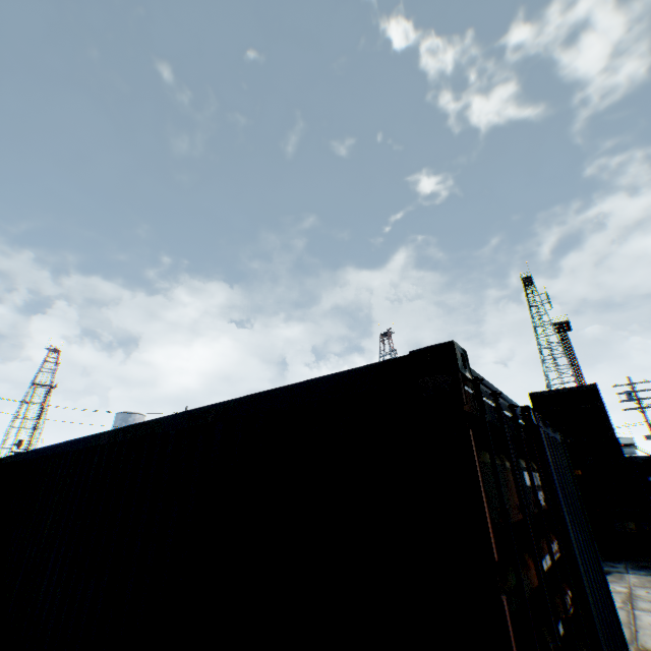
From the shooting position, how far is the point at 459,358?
1.90 metres

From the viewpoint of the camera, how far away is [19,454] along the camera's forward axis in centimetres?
757

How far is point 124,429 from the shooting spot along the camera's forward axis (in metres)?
4.43

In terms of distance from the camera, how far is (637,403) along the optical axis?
25.8 meters

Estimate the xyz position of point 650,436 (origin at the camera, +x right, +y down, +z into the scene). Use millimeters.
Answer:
(38409, 13164, 38469)

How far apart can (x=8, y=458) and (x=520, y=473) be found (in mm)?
11164

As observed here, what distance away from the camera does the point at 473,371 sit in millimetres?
2420

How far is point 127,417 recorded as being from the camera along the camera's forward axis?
161 feet

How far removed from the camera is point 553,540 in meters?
2.92

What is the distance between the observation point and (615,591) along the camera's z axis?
24.1ft

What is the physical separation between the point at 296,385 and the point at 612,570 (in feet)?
40.2

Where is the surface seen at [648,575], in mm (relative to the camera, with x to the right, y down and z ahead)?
(8496, 6569, 8562)

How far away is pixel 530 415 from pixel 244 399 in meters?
3.03

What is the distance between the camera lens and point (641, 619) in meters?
5.84

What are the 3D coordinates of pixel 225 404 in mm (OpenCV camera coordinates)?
(-980, 771, 3184)

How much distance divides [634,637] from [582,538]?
3173mm
